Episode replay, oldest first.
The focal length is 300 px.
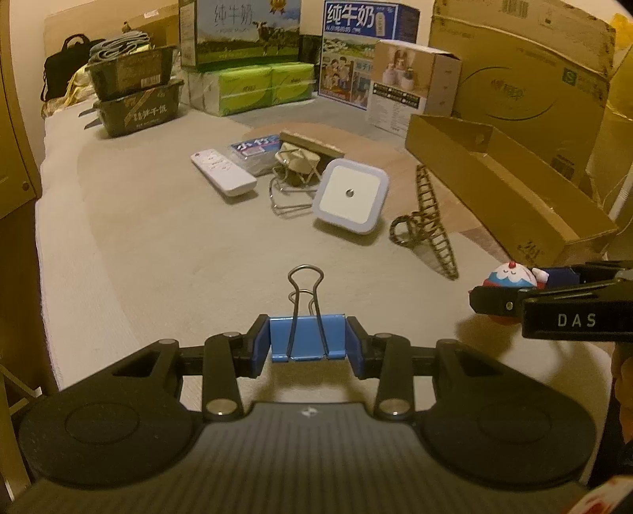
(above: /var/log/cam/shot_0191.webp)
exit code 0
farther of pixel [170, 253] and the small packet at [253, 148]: the small packet at [253, 148]
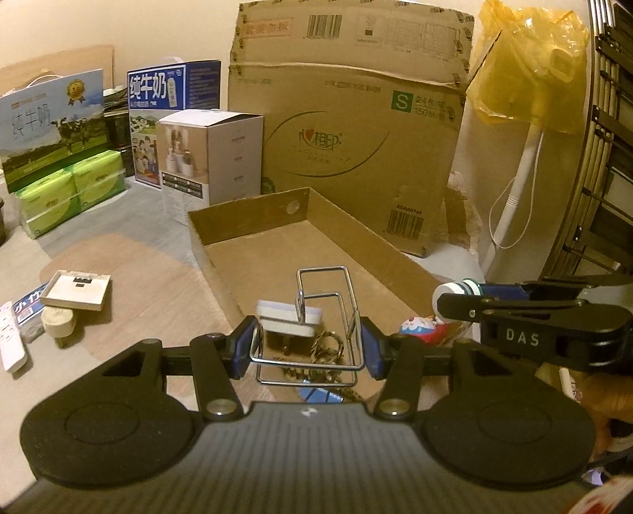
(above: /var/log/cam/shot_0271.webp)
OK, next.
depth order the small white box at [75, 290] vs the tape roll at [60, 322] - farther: the small white box
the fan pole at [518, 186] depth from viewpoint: 69.6 cm
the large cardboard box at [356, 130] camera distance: 41.0 cm
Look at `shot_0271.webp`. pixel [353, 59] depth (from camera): 35.8 cm
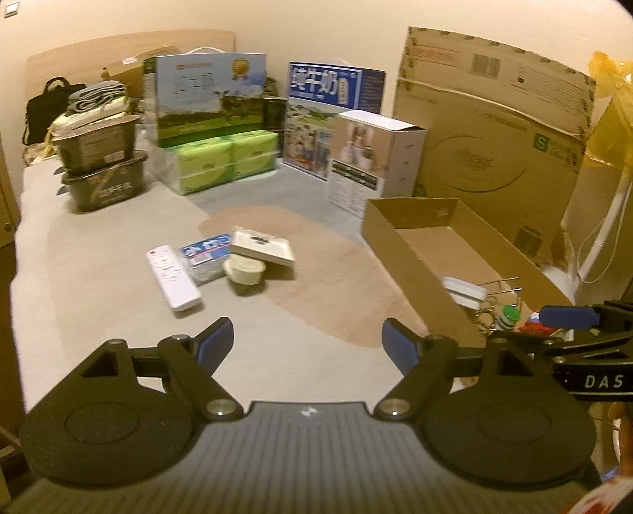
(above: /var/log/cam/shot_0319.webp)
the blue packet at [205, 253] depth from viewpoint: 37.4 cm
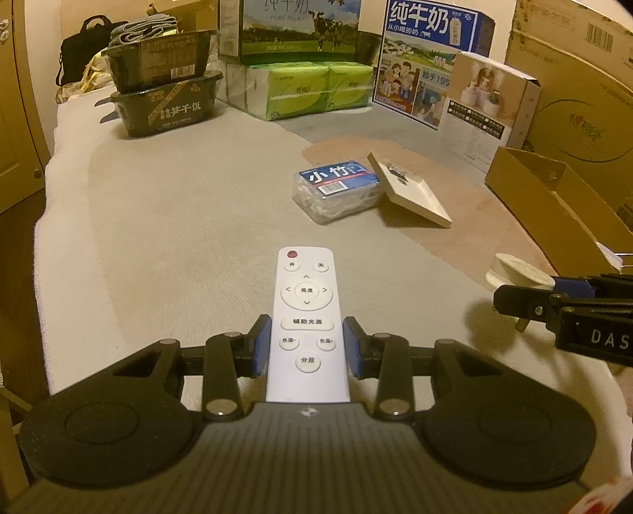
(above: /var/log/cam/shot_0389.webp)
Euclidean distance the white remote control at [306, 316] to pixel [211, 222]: 16.1 cm
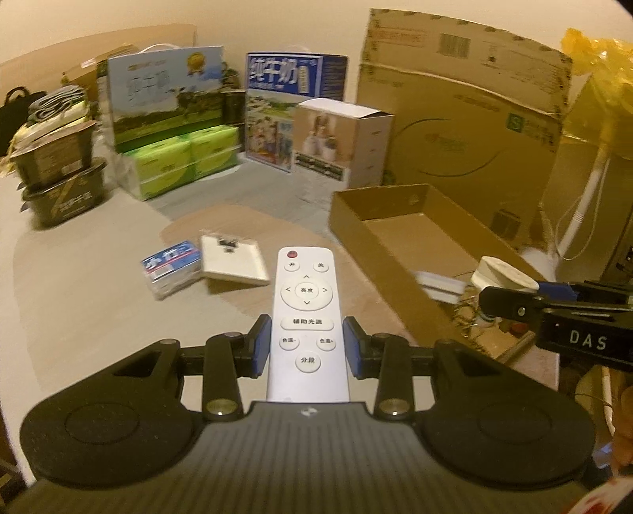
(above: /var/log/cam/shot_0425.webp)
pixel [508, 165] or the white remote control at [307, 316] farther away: pixel [508, 165]
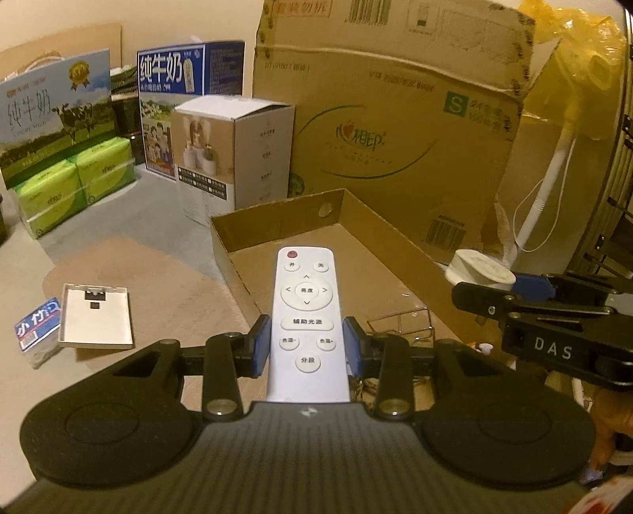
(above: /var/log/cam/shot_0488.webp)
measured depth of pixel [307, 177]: 46.7 cm
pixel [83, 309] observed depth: 26.1 cm
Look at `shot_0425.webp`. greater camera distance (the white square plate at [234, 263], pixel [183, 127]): pixel [183, 127]
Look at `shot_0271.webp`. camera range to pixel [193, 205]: 44.7 cm
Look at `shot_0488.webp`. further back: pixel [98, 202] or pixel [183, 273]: pixel [98, 202]
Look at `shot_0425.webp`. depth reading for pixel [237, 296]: 35.2 cm
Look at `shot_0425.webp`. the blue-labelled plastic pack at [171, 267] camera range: 33.7 cm
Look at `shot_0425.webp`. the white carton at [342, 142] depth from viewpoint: 45.3 cm
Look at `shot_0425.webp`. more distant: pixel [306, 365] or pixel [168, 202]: pixel [168, 202]
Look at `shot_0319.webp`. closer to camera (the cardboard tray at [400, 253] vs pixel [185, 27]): the cardboard tray at [400, 253]
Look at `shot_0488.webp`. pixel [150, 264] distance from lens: 36.7 cm
